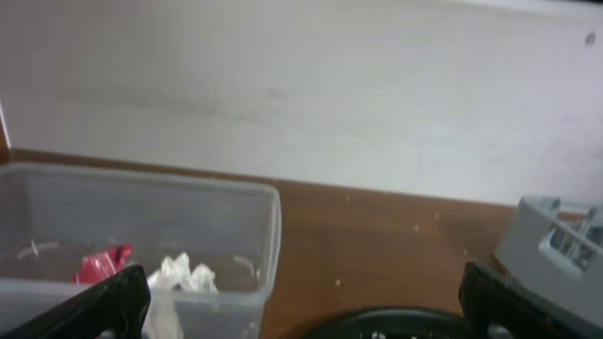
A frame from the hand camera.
farther object (the rack at pixel (549,231) | the surface at (290,212)): surface at (290,212)
the surface at (472,112) z distance from camera (centimeters): 59.4
the rack at pixel (549,231) distance from the surface at (472,112) (centimeters): 26.4
depth at the surface at (251,232) (centimeters): 41.0
camera-to-surface at (376,330) distance (centimeters): 32.7
the surface at (24,98) depth (from camera) (centimeters): 60.4
